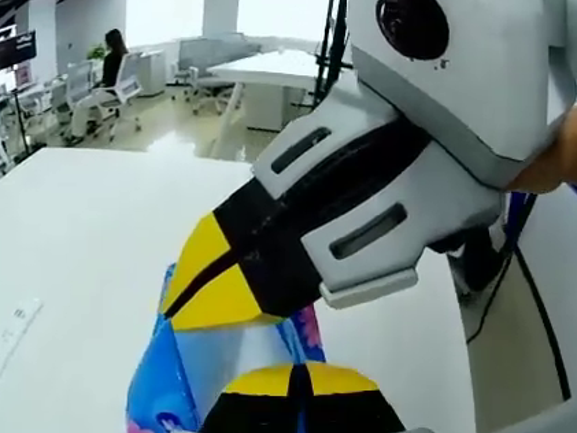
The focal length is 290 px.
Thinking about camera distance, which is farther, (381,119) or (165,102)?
(165,102)

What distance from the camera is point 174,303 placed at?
0.11 meters

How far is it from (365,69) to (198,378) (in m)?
0.13

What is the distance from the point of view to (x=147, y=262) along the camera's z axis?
36.9 centimetres

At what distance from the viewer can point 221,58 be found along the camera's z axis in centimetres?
368.7

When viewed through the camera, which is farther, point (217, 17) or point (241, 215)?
point (217, 17)

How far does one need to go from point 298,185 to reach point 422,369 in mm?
285

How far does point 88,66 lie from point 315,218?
4.02 metres

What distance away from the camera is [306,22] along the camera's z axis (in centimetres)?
373.2

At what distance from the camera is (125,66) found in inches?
94.28

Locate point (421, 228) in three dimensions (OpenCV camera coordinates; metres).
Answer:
(0.040, 0.003, 0.081)

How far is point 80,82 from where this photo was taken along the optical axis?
2.56m

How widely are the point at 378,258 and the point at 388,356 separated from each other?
25.8 centimetres

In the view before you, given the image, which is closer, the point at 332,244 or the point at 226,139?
the point at 332,244

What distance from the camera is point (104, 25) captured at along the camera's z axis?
384.0cm

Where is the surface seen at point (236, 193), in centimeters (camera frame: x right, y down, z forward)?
(-2.0, -0.9, 11.1)

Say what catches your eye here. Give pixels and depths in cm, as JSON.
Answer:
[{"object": "white table", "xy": [73, 251], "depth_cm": 36.8}]

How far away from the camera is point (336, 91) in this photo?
112 mm
